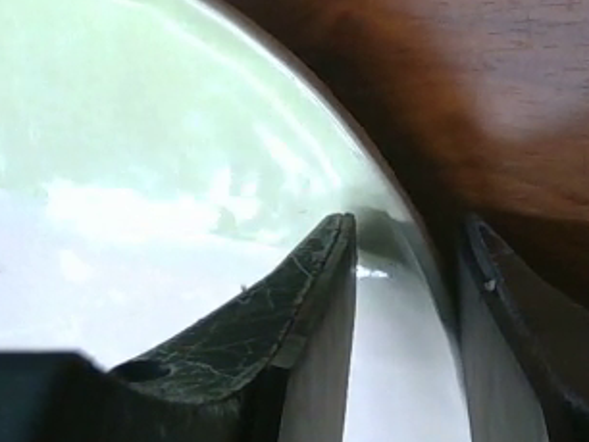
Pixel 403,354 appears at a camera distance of 161 mm.
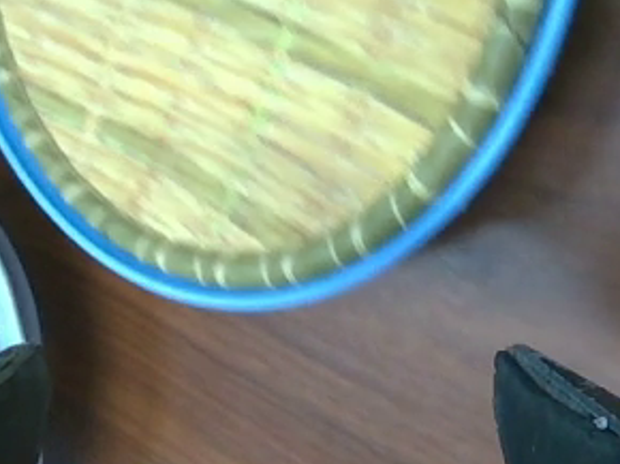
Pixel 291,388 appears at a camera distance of 251 mm.
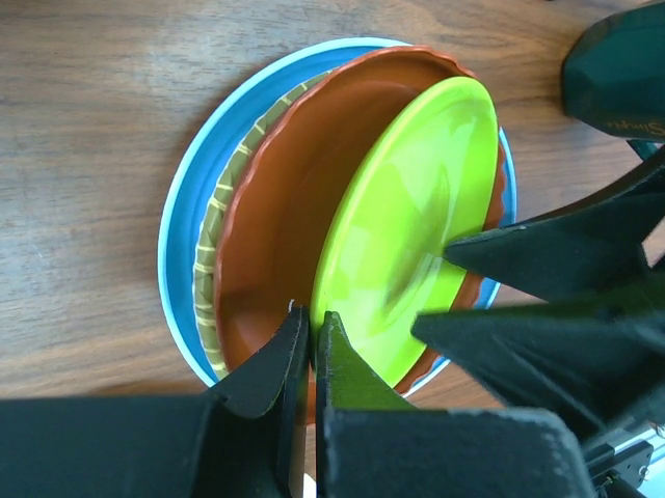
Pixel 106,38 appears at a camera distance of 155 mm.
